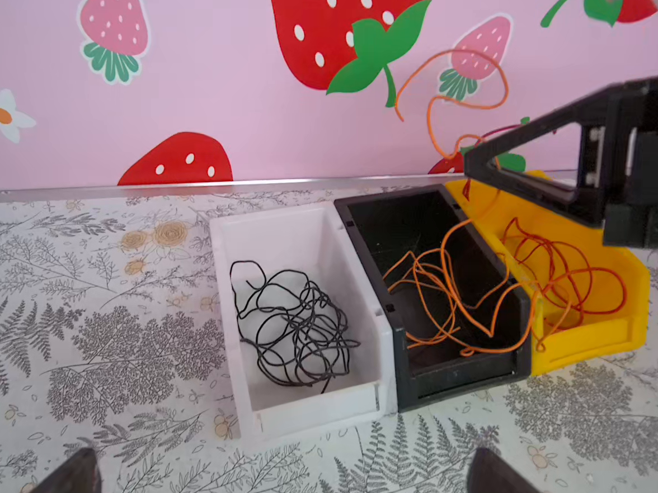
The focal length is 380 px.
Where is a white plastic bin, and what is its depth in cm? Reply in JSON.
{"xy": [296, 238], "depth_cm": 37.5}
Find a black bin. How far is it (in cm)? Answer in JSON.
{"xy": [400, 221], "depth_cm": 40.1}
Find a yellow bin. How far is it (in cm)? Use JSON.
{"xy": [613, 333], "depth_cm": 33.3}
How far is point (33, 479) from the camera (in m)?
0.28
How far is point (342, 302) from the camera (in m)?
0.35
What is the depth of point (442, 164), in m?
0.55
